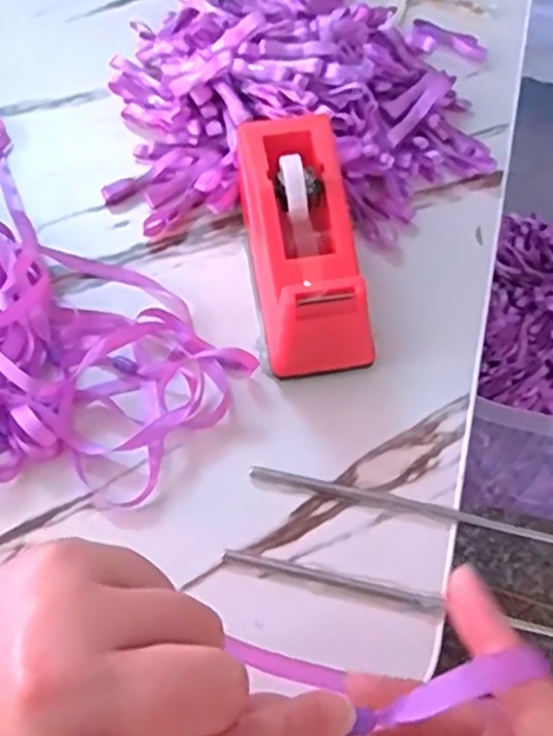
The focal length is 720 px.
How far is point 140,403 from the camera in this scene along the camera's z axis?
418 mm

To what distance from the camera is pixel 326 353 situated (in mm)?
407

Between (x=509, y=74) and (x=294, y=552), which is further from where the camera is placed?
(x=509, y=74)

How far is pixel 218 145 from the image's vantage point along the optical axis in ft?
1.70

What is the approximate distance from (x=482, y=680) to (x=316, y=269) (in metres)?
0.24

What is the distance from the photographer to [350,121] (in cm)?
49.6

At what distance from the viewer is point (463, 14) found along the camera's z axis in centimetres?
62.0

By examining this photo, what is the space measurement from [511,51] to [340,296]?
344 millimetres

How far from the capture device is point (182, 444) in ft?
1.33

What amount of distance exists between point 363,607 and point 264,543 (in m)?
0.06

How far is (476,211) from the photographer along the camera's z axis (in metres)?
0.50

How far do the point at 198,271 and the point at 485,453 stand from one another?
15.77 inches

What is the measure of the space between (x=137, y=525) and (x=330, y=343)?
0.14 meters

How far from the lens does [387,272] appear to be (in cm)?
46.9

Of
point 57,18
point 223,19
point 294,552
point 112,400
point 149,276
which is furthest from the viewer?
point 57,18

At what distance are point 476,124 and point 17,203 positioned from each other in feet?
1.12

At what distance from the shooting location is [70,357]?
0.43 meters

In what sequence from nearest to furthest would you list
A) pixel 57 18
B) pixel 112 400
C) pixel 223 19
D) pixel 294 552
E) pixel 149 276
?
1. pixel 294 552
2. pixel 112 400
3. pixel 149 276
4. pixel 223 19
5. pixel 57 18

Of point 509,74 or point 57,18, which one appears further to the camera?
point 57,18

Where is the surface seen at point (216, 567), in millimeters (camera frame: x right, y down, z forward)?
(-31, 104, 366)

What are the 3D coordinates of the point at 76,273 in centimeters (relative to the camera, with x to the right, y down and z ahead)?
(-13.1, -6.1, 47.7)

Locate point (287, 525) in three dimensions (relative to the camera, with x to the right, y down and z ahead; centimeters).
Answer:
(0.6, 8.5, 37.7)

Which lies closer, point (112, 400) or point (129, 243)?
point (112, 400)
